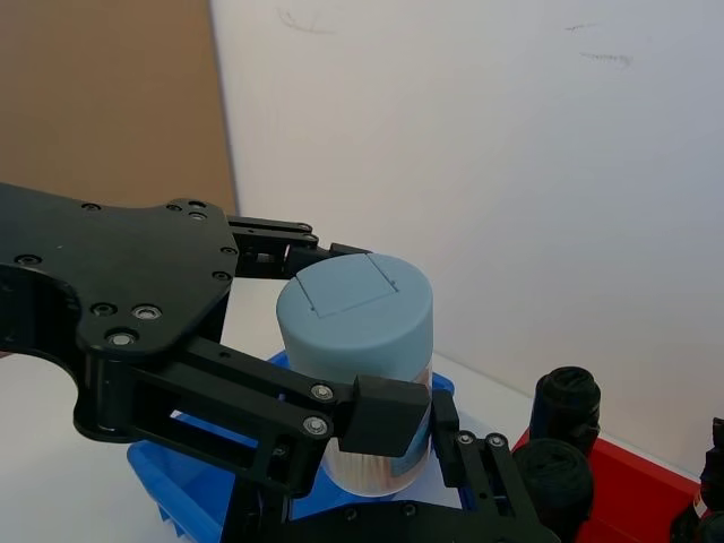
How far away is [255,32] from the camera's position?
61.9 cm

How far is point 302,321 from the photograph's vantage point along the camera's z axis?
0.428 ft

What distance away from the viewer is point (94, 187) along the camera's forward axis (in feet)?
2.07

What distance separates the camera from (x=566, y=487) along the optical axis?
20.9 centimetres

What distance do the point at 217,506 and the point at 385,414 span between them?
36.3 cm

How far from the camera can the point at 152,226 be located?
0.13 metres

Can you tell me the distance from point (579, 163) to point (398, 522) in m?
0.37

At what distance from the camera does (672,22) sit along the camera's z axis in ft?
1.03

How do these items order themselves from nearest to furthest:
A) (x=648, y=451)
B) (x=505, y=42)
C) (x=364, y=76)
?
(x=505, y=42) < (x=648, y=451) < (x=364, y=76)

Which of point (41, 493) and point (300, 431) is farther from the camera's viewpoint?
point (41, 493)

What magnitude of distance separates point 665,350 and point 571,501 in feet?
0.83

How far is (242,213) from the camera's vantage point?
818 mm

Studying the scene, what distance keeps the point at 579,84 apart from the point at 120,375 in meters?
0.41

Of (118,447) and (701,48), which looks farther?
(118,447)

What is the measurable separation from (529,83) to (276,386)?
15.59 inches

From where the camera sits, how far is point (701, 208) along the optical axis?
0.34 m

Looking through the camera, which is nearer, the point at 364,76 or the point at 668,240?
the point at 668,240

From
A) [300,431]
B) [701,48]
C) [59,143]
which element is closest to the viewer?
[300,431]

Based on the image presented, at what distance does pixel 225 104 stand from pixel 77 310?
2.338ft

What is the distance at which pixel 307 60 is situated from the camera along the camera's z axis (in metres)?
0.57

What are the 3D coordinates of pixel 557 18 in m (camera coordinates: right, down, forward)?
(0.162, -0.209, 0.364)

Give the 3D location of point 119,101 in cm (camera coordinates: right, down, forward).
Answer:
(-33.6, -23.8, 61.5)

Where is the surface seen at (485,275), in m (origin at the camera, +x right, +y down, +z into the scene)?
(0.141, 0.004, 0.502)
